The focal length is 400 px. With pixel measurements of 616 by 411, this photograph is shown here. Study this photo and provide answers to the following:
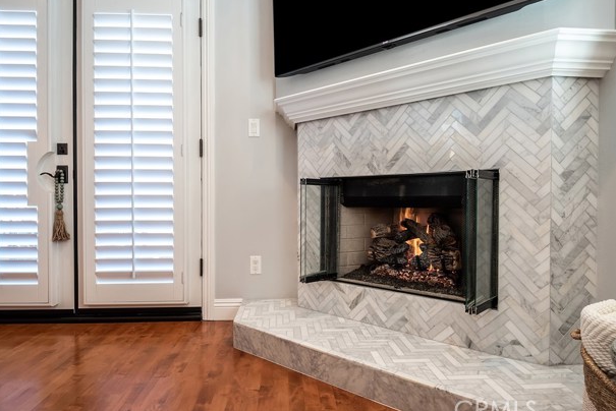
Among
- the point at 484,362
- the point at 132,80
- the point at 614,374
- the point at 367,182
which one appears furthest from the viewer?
the point at 132,80

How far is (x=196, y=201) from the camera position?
255 cm

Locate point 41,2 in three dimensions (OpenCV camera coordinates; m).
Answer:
(-1.68, -1.28, 2.49)

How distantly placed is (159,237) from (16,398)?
1127 millimetres

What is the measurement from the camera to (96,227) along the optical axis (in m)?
2.49

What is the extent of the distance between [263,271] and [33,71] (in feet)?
6.33

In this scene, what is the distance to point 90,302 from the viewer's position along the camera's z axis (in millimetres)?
2506

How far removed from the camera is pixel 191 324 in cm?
249

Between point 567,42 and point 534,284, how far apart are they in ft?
2.91

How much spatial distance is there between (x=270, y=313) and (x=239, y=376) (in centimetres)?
52

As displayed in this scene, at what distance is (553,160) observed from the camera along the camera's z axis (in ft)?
4.82

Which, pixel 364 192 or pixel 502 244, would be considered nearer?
pixel 502 244

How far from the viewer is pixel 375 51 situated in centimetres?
194

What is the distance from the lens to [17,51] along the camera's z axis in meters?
2.49

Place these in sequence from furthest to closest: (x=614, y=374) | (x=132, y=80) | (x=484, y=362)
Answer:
(x=132, y=80) > (x=484, y=362) > (x=614, y=374)

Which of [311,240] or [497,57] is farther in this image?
[311,240]

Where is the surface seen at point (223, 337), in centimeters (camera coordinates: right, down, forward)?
(-48, 75, 224)

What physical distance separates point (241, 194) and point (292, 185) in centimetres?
34

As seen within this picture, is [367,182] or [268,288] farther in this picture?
[268,288]

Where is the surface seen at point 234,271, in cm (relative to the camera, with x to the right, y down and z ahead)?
(-47, 42, 255)

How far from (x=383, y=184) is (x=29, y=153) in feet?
7.28

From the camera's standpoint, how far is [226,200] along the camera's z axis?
256cm

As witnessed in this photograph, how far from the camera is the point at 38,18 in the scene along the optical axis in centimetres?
250
